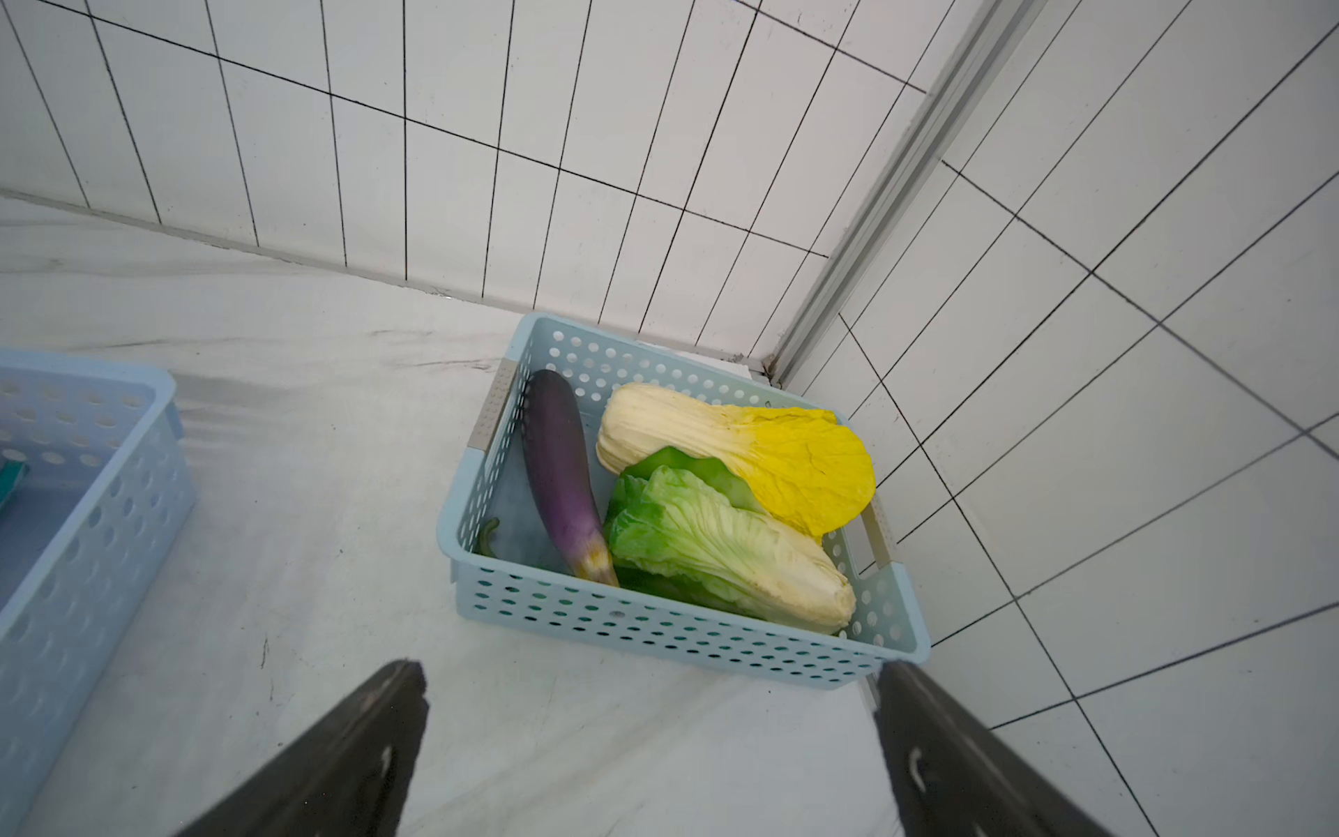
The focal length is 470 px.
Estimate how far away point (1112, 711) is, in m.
0.277
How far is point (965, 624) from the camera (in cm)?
36.7
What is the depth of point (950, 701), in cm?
8.1
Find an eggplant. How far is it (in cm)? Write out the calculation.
Pixel: (551, 423)
Endpoints: (531, 489), (588, 476)
Apparent span = √((588 - 531)² + (489 - 476)²) = 58 px
True span ≈ 4.0 cm
Distance from the camera = focal length × true span / apparent span = 470 × 4.0 / 58 = 32.4 cm
